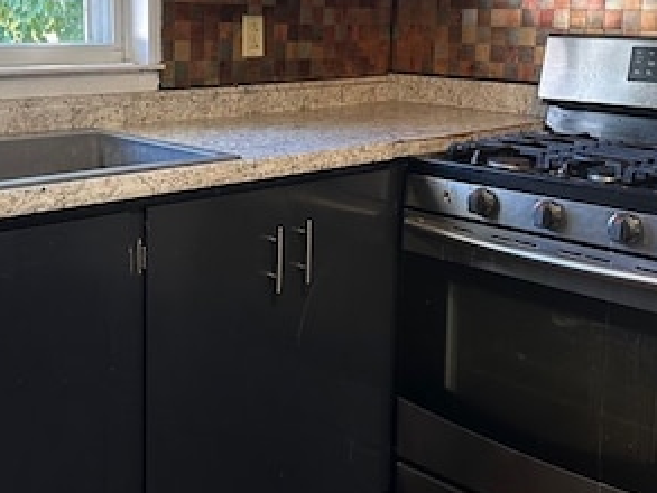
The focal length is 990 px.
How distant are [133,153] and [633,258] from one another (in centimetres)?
105

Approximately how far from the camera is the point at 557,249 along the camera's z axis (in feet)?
6.29

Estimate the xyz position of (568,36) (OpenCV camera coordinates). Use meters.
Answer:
(0.60, -0.52, 2.44)

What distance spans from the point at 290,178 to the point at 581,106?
884mm

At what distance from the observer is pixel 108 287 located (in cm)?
168

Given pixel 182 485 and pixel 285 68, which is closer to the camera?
pixel 182 485

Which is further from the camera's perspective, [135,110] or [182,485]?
[135,110]

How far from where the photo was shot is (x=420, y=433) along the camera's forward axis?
7.47ft

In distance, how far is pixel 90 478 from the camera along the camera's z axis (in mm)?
1735

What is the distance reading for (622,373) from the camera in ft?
6.20

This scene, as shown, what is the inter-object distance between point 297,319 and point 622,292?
0.64 m

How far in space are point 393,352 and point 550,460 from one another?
0.43 meters

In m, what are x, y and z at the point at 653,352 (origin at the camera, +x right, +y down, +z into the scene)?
(0.59, 0.19, 1.84)

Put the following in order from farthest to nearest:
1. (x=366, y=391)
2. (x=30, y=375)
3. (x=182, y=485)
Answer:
(x=366, y=391)
(x=182, y=485)
(x=30, y=375)

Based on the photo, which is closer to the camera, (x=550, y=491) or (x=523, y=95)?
(x=550, y=491)

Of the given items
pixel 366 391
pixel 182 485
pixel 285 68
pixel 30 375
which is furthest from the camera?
pixel 285 68

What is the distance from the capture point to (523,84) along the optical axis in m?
2.64

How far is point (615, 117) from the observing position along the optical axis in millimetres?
2375

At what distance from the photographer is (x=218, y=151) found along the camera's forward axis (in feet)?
6.38

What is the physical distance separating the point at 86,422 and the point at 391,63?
1.63 m

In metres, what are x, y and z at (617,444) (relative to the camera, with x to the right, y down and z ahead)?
(0.55, 0.37, 1.92)

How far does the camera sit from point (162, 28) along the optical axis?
2.39 m

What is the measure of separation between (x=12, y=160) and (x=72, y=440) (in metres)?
0.69
